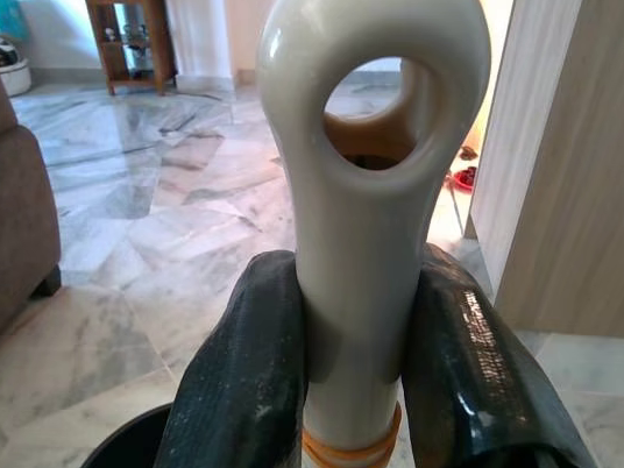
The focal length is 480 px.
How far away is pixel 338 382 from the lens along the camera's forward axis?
85 mm

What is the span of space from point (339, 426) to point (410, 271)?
0.038 m

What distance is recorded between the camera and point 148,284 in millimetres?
1309

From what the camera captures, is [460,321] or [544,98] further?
[544,98]

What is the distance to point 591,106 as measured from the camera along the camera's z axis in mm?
827

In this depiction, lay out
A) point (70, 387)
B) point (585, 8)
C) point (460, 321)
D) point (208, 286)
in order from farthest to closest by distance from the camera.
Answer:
point (208, 286) > point (70, 387) > point (585, 8) > point (460, 321)

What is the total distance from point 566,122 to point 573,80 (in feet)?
0.238

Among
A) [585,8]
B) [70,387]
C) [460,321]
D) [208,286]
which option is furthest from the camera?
[208,286]

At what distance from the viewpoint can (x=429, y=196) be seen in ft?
0.231

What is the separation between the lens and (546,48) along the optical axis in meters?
0.910

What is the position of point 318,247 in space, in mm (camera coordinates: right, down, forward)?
(1, 2, 71)

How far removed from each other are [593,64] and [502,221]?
0.415 m

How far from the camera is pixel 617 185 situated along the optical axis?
888 millimetres

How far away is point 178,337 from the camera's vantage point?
45.22 inches

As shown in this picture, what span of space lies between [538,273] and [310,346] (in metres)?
1.048

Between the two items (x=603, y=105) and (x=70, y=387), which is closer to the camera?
(x=603, y=105)

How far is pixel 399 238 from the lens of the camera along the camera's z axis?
0.226ft

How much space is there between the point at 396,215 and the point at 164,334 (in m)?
1.175

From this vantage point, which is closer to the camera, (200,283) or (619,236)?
(619,236)

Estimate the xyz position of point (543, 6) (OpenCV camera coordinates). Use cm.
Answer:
(46.4, -45.7, 95.4)

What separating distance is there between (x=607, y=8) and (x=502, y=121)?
17.88 inches

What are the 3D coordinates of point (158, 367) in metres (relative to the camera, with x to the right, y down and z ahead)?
(-0.346, 0.302, 1.071)

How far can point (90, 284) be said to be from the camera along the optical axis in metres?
1.313
